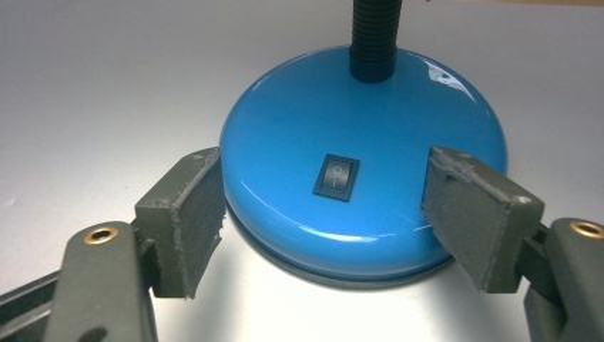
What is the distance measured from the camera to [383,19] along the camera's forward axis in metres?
0.140

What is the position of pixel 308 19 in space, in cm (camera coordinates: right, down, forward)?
(0.6, -12.1, 24.5)

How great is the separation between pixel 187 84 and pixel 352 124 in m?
0.126

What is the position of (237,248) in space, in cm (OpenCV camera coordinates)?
(-2.9, 3.5, 14.0)

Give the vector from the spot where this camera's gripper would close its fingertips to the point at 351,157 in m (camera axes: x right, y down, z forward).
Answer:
(0.013, -0.015, 0.024)

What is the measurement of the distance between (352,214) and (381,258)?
1.9 centimetres

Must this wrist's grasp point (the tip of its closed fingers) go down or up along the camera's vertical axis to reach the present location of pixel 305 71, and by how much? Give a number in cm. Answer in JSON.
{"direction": "up", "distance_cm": 6.4}

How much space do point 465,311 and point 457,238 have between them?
0.050 meters

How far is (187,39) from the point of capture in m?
0.245

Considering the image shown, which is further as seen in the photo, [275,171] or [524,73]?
[524,73]

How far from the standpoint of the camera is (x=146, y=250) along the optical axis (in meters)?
0.068

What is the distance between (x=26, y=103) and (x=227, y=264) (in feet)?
0.652

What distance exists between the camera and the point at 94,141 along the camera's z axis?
0.186 meters

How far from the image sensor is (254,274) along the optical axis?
13.2cm

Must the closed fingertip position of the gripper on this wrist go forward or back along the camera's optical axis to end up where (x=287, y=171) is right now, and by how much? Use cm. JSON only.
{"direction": "forward", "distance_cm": 2.3}

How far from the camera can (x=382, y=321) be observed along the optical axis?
11.7cm

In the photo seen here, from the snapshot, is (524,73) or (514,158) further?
(524,73)

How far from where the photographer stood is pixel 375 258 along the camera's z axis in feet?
0.379

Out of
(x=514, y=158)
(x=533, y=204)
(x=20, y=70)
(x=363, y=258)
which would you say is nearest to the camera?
(x=533, y=204)

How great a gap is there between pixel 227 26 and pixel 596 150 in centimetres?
25.3

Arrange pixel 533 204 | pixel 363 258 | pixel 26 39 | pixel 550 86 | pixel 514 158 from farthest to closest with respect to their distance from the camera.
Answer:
1. pixel 26 39
2. pixel 550 86
3. pixel 514 158
4. pixel 363 258
5. pixel 533 204

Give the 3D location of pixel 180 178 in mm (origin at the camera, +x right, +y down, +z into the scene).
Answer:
(-31, 2, 80)

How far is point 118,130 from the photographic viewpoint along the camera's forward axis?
19.1 centimetres

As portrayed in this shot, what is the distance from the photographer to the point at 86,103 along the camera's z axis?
0.684 ft

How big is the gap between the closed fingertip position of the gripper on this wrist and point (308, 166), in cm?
2.6

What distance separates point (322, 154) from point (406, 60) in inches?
3.15

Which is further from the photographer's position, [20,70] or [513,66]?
[20,70]
